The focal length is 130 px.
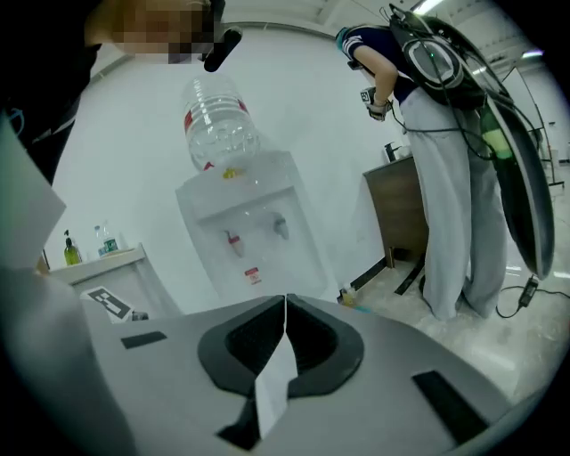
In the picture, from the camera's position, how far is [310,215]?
1.095 ft

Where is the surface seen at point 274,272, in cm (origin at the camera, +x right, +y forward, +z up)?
(-3.0, 34.1, -12.0)

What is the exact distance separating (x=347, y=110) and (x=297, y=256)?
116.4 centimetres

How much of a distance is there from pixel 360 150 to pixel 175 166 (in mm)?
1126

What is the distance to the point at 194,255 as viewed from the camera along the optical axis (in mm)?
535

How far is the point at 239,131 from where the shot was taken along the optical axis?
13.65 inches

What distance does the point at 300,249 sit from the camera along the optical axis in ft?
1.156

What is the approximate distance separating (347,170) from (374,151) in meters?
0.378

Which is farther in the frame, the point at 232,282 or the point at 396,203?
the point at 396,203

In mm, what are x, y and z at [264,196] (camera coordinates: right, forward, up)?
(-50, 301, 71)

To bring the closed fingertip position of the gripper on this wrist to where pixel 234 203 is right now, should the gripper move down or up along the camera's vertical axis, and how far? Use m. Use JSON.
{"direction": "up", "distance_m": 0.105}

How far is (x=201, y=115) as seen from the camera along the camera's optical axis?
0.300m

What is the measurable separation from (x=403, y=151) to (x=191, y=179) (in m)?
1.099

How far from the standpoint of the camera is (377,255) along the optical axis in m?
0.869

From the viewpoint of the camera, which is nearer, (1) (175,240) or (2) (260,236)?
(2) (260,236)

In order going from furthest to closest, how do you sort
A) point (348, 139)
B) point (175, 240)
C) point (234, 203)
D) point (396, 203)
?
point (348, 139), point (396, 203), point (175, 240), point (234, 203)

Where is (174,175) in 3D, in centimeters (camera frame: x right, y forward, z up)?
(-52.0, 49.6, 23.9)

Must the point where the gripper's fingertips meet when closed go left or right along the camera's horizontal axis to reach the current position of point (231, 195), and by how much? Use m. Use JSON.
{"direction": "left", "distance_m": 0.114}

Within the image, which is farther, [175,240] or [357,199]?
[357,199]

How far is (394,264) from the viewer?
2.865 feet

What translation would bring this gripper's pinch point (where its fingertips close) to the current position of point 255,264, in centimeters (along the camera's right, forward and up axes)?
(-7.1, 22.2, -4.2)

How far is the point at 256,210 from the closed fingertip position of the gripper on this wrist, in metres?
0.244

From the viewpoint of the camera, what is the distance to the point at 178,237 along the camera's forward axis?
512 mm

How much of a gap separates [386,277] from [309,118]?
3.893 feet

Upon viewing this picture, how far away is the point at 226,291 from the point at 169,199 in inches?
20.38

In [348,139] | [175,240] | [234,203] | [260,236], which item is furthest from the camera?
[348,139]

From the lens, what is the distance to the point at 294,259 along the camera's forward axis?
1.149ft
